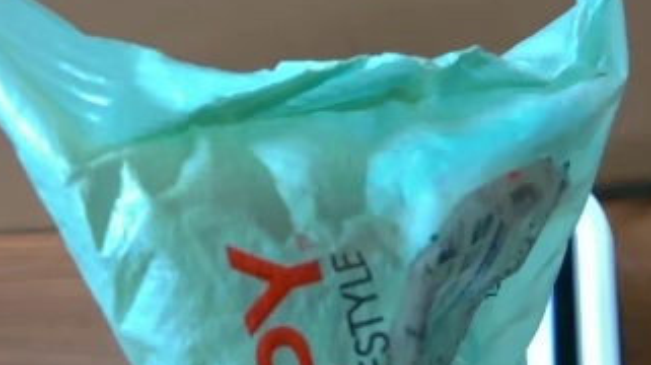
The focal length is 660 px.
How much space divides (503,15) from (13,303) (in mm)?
333

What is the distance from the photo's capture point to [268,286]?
68 millimetres

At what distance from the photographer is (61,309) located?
0.369 meters

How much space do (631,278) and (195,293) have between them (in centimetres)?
21.1

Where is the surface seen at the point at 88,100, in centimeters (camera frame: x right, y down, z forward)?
(-3.0, -1.0, 8.4)

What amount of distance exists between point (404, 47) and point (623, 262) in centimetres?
11.6

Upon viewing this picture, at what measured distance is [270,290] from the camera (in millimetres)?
68

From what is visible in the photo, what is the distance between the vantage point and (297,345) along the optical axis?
66 mm

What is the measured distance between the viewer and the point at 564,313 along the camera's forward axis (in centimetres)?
15.7

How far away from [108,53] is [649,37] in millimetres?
160

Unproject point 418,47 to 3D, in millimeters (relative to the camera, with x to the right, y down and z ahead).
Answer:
(30, -43, 215)

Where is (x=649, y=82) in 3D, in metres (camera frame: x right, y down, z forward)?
(0.101, -0.031, 0.203)

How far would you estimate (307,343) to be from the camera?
0.067 m

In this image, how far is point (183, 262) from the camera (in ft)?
0.227

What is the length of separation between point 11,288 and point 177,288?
0.381m

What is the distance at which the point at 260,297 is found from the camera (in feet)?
0.222

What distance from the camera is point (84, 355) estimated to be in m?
0.338
